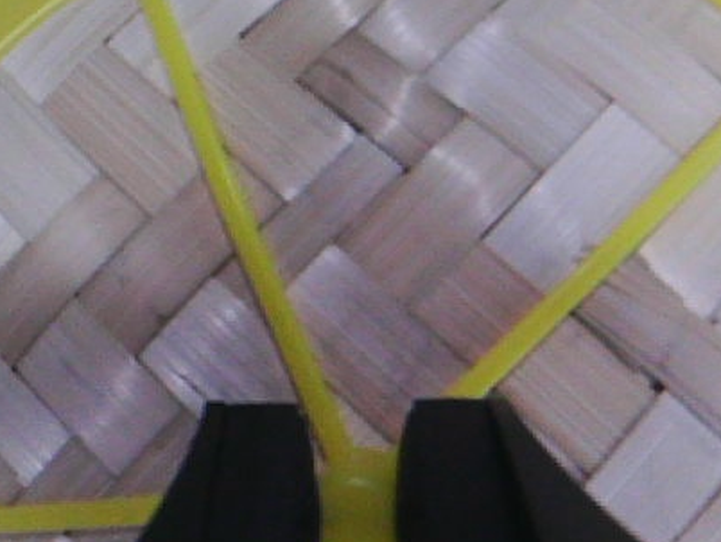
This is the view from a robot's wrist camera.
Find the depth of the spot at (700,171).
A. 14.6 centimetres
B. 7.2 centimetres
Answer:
A
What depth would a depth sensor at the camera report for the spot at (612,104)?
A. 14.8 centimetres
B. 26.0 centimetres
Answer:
A
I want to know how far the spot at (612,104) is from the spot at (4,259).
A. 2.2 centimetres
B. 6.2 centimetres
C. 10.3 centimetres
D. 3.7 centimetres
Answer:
C
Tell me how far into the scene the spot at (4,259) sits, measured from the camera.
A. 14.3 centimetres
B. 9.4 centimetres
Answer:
A
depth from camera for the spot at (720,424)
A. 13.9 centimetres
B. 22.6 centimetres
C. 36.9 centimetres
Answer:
A
